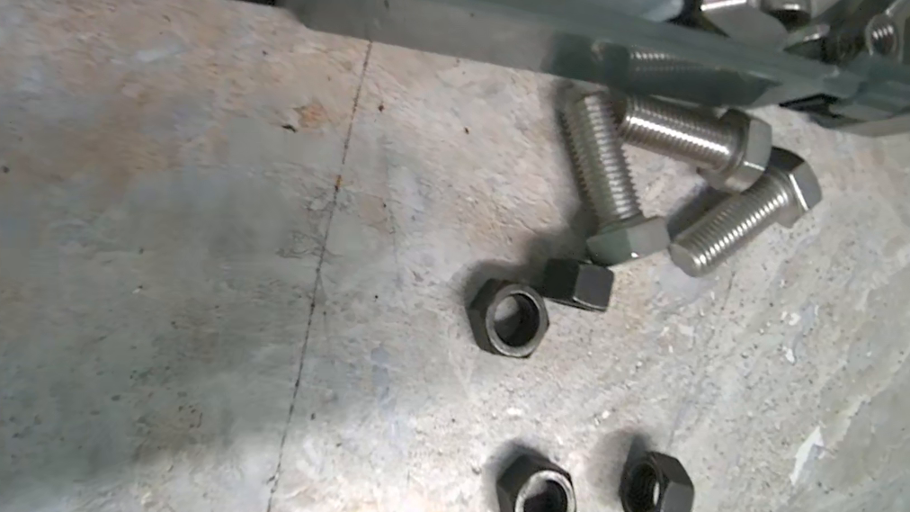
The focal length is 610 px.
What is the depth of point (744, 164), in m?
0.191
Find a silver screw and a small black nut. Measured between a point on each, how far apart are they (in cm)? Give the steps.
Silver screw: at (788, 192), depth ≈ 19.9 cm
Small black nut: at (578, 282), depth ≈ 17.3 cm
Offset across the image ≈ 7.9 cm
Depth offset = 19.9 − 17.3 = 2.6 cm
Total distance = √(offset across the image² + depth offset²) = √(7.9² + 2.6²) = 8.3 cm
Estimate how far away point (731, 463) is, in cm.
21.4
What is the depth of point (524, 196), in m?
0.190
